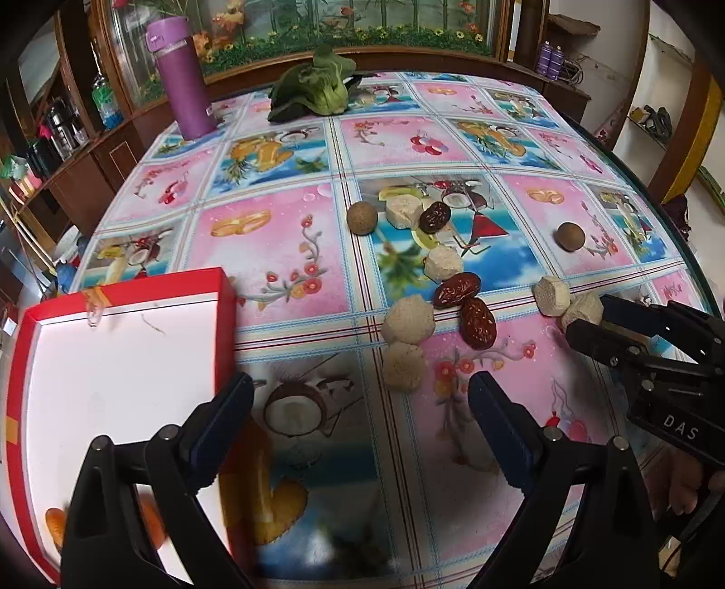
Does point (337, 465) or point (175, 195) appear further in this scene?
point (175, 195)

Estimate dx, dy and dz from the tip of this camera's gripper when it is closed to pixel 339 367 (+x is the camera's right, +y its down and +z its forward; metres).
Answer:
(-0.010, 0.002, 0.014)

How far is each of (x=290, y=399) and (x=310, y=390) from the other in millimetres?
12

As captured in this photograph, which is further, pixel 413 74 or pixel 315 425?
pixel 413 74

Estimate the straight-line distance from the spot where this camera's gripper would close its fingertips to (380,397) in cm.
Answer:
1.9

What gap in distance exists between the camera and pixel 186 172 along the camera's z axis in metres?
0.266

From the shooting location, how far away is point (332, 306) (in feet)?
0.539

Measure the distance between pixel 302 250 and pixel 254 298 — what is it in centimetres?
4.7

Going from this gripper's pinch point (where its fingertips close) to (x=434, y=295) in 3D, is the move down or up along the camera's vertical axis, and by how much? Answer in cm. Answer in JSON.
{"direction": "up", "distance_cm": 3.7}

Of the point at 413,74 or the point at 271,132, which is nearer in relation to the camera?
the point at 271,132

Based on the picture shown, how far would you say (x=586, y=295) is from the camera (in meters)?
0.136

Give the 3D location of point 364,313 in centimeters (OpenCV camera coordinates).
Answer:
(0.3, 0.9, 16.1)

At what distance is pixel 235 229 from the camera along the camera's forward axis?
0.203 metres

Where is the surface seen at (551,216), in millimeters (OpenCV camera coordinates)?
(177, -76, 206)

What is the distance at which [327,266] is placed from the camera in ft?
0.591

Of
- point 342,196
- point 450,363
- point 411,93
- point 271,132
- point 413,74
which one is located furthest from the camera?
point 413,74

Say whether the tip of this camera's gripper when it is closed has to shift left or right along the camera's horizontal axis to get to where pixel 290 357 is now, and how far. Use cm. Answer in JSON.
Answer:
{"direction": "left", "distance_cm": 3.8}

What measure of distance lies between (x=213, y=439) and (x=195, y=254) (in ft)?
0.550

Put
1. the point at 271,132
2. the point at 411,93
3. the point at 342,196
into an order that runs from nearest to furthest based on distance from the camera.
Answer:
the point at 342,196 → the point at 271,132 → the point at 411,93

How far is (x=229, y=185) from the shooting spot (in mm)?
237

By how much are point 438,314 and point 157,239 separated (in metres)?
0.247

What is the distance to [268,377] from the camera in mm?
142

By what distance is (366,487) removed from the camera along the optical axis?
0.364ft

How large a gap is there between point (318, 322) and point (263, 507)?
10.9 cm

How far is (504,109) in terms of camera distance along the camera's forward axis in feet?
1.159

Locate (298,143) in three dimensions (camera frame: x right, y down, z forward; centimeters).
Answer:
(-6.9, -17.5, 27.4)

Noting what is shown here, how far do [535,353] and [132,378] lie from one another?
0.255 metres
